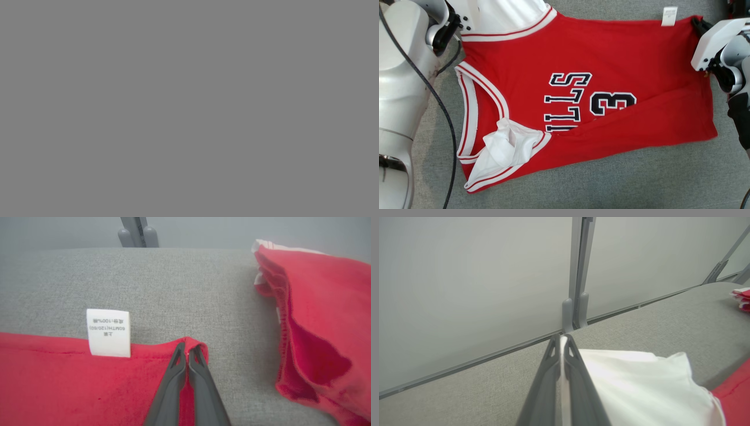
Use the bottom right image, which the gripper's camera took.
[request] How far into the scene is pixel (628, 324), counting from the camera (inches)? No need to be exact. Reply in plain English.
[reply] The image puts pixel (628, 324) at a depth of 10 in.
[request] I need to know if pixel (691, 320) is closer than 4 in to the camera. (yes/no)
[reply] no
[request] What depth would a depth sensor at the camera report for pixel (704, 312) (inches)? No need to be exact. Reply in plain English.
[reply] Relative to the camera, pixel (704, 312) sits at a depth of 12 in.
